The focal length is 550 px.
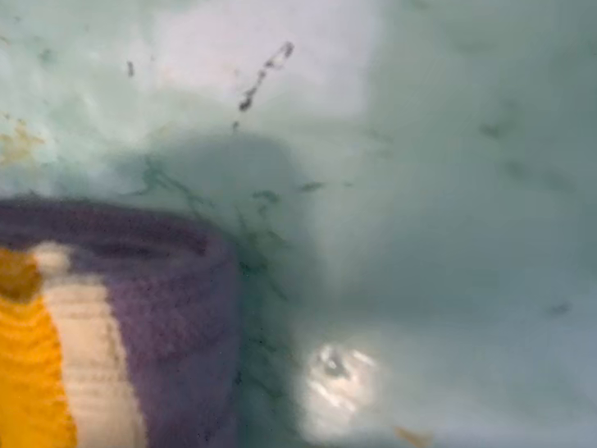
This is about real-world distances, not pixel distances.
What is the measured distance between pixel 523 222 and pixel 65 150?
0.077 metres

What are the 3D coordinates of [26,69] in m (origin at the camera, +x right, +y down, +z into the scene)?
(-0.055, -0.030, 0.103)

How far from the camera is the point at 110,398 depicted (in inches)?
2.90

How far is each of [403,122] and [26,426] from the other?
7.5cm

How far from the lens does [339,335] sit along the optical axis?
0.287ft

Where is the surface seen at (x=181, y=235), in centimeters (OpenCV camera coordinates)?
(-2.0, 0.2, 9.2)

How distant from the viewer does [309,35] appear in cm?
8.0

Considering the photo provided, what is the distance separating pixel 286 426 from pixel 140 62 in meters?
0.062

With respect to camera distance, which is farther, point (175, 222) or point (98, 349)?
point (175, 222)

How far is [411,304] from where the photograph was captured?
0.082 metres

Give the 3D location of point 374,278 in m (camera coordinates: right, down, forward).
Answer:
(0.009, 0.007, 0.083)

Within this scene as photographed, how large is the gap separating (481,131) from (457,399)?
0.109 feet

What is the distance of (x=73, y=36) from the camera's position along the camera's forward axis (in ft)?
0.315

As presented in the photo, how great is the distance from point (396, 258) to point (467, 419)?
0.071 feet

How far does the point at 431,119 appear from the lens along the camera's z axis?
0.250 feet

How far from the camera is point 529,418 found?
0.261 feet

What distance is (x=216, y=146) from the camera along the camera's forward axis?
89mm

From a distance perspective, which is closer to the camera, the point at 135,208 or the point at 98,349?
the point at 98,349

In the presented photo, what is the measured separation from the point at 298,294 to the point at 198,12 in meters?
0.044

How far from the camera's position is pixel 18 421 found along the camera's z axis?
0.089m
